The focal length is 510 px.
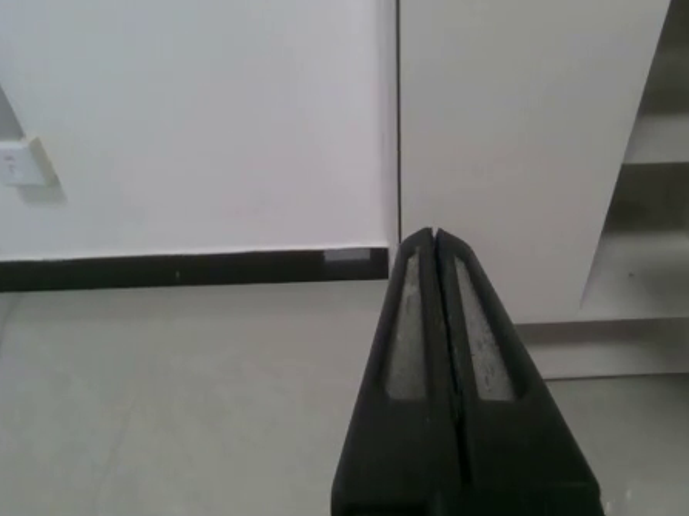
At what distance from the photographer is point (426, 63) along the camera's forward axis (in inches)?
17.48

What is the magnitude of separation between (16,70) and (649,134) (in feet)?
2.727

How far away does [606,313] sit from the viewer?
2.054 ft

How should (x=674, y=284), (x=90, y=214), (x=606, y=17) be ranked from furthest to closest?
(x=90, y=214), (x=674, y=284), (x=606, y=17)

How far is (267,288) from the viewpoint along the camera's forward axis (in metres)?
0.885

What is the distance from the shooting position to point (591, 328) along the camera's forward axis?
725 millimetres

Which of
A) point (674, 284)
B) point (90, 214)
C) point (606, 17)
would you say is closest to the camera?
point (606, 17)

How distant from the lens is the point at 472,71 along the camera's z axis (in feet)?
1.469

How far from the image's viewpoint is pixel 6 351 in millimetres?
834

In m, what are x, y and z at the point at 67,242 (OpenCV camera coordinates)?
(-0.454, -0.025, 0.871)

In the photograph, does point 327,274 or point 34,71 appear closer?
point 34,71

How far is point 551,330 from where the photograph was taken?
72.1 cm

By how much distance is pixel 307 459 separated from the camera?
0.661 metres

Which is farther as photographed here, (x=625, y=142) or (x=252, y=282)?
(x=252, y=282)

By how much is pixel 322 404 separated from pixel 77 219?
19.43 inches

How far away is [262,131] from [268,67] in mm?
93

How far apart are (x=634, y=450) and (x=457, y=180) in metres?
0.451

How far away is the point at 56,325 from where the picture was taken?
0.864 metres

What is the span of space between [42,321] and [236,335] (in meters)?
0.329

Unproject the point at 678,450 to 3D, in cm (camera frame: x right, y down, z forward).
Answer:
(45.1, 26.0, 62.9)

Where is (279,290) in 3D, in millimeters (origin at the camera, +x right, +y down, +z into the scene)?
(-110, 56, 881)

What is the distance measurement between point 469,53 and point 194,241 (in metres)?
0.576

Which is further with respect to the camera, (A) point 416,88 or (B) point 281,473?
(B) point 281,473
